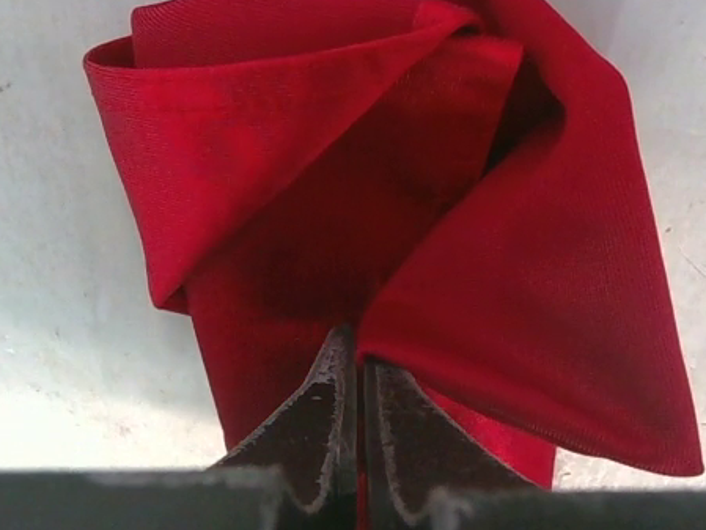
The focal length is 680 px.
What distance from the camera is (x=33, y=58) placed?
0.15 metres

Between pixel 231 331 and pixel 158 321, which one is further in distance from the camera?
pixel 158 321

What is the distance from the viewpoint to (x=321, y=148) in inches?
4.84

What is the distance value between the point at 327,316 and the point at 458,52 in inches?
2.55

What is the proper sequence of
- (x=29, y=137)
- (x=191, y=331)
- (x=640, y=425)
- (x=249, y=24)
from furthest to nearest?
(x=191, y=331) → (x=29, y=137) → (x=640, y=425) → (x=249, y=24)

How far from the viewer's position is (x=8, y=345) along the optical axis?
8.13 inches

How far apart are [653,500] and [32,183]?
0.17m

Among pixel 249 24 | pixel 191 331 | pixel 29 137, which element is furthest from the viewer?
pixel 191 331

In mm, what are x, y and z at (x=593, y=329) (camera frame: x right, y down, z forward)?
(48, 13, 133)

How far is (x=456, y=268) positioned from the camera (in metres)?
0.13

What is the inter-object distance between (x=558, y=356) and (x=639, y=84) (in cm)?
5.5

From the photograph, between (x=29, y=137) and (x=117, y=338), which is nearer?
(x=29, y=137)

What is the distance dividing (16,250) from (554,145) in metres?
0.14

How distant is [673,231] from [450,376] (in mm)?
58

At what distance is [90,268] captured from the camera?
18.2 centimetres

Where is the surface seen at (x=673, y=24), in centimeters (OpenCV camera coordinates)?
(5.8, -4.3, 12.0)

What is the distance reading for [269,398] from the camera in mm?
163

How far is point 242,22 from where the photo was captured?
0.371 ft

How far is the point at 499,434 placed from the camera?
0.15m

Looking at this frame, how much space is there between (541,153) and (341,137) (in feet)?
0.13

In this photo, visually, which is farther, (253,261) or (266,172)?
(253,261)

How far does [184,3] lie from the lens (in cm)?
11.4

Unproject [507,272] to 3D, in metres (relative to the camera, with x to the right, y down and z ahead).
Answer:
(0.030, 0.002, 0.132)
